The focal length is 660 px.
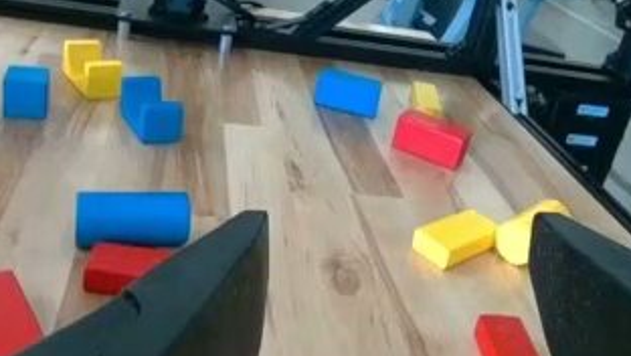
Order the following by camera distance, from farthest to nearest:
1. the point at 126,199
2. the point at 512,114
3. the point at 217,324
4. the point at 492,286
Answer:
the point at 512,114 > the point at 492,286 > the point at 126,199 > the point at 217,324

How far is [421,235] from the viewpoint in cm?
43.6

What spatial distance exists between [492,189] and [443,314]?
18.6 cm

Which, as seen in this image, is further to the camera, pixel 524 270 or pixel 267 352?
pixel 524 270

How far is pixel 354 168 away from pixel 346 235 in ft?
0.336

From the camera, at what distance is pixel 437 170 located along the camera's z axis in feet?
1.826

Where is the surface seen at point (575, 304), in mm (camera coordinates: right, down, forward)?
(37, 18, 91)

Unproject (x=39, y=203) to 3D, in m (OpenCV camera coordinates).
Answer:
(-0.169, 0.015, 0.414)

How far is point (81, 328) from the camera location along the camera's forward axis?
0.224ft

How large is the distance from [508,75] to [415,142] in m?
0.202

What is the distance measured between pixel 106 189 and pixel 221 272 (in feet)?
1.248

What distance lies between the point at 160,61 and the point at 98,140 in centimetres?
18.5

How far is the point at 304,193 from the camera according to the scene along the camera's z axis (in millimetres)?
481

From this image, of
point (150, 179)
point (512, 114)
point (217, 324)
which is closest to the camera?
point (217, 324)

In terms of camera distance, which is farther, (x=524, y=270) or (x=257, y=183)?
(x=257, y=183)

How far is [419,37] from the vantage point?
83.9 centimetres

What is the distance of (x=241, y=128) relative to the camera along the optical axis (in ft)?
1.834

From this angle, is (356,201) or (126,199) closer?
(126,199)

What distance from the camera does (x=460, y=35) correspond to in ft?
2.694

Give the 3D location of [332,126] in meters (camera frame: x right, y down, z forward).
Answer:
(0.017, -0.048, 0.599)

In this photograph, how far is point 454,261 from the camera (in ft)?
1.415

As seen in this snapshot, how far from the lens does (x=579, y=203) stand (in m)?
0.548

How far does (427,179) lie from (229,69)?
25.5cm
